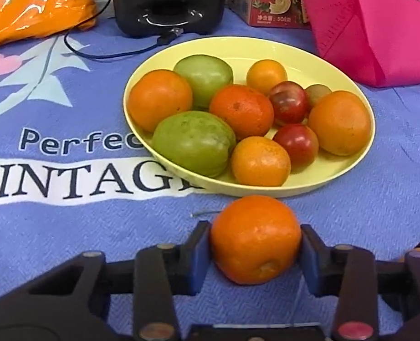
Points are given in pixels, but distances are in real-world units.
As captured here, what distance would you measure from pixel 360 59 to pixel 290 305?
227 millimetres

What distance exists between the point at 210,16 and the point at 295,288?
29.9 cm

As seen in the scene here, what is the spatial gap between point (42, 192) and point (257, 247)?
0.129 m

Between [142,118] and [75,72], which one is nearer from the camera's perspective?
[142,118]

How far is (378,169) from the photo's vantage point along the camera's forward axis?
211 millimetres

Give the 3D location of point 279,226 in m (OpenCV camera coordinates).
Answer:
(0.026, 0.022, 0.128)

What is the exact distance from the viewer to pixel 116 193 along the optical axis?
18.6 cm

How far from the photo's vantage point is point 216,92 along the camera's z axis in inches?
8.37

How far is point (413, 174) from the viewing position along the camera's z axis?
20.8 cm

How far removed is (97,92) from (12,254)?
0.496ft

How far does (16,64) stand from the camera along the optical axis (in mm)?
291

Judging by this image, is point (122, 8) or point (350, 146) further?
point (122, 8)

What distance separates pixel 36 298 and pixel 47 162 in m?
0.146

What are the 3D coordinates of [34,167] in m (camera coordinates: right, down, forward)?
(-0.109, 0.000, 0.192)

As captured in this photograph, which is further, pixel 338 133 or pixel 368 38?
pixel 368 38

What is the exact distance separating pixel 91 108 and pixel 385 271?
0.728 feet

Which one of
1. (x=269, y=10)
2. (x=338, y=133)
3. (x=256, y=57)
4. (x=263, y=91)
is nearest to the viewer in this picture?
(x=338, y=133)

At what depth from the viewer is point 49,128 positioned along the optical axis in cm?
22.1

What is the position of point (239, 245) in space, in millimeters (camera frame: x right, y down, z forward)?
(11, 29, 128)

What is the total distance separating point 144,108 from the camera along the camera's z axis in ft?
0.677

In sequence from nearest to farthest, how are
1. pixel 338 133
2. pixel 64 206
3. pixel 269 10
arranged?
1. pixel 64 206
2. pixel 338 133
3. pixel 269 10

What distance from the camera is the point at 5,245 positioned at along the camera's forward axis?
15.0cm

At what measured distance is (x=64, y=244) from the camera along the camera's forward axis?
0.518ft
